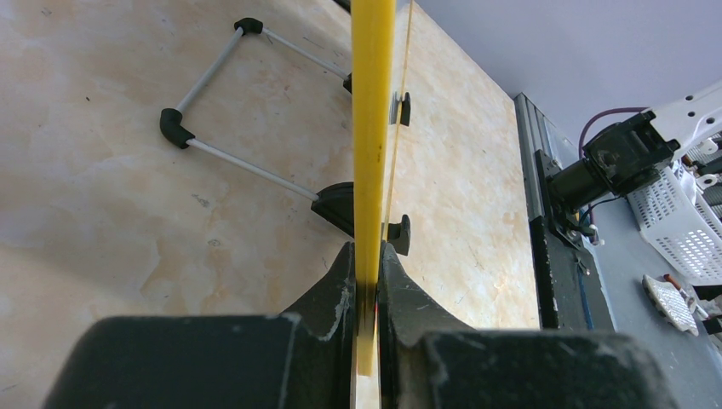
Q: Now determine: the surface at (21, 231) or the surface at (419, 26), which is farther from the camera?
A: surface at (419, 26)
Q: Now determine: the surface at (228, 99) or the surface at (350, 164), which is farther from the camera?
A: surface at (350, 164)
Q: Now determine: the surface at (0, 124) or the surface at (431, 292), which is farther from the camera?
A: surface at (431, 292)
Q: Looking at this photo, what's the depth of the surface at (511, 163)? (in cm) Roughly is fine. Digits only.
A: 54
